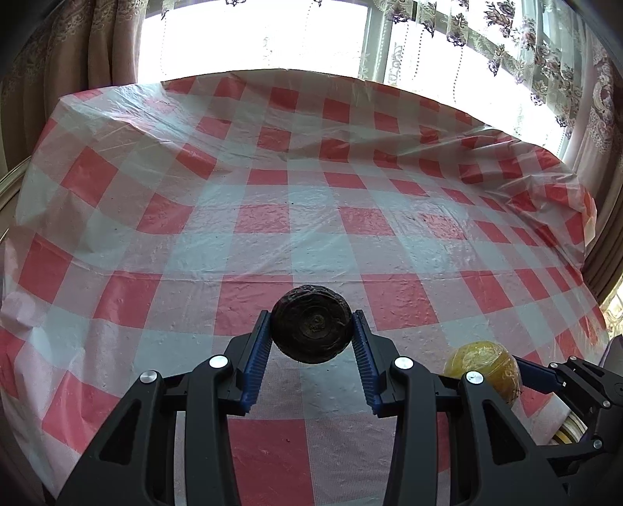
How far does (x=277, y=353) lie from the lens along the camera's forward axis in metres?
0.142

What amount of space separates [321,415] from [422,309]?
0.115 meters

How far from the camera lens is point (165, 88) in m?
0.319

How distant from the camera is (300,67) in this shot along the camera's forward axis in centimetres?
43.9

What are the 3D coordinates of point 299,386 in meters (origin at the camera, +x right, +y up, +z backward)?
(-0.008, -0.075, -0.127)

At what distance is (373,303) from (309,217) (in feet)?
0.401

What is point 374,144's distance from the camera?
43.2 centimetres

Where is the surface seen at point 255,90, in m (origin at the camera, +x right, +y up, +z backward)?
(-0.115, 0.336, -0.382)

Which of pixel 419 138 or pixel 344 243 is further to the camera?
pixel 419 138

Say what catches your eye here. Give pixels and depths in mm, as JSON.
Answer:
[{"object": "dark round fruit", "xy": [310, 324], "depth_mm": 110}, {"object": "yellow wrapped fruit", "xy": [483, 364], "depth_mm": 103}]

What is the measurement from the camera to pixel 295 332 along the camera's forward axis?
0.108 m

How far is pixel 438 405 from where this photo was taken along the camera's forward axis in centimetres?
6.2

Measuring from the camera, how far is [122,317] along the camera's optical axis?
0.448ft

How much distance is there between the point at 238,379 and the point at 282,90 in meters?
0.495

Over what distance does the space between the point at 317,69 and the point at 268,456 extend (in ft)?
2.260

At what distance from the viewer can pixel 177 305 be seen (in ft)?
0.514

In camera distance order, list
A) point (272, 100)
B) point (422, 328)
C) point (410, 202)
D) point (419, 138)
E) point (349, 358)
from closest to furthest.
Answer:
point (349, 358)
point (422, 328)
point (410, 202)
point (272, 100)
point (419, 138)

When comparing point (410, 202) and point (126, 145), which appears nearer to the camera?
point (126, 145)
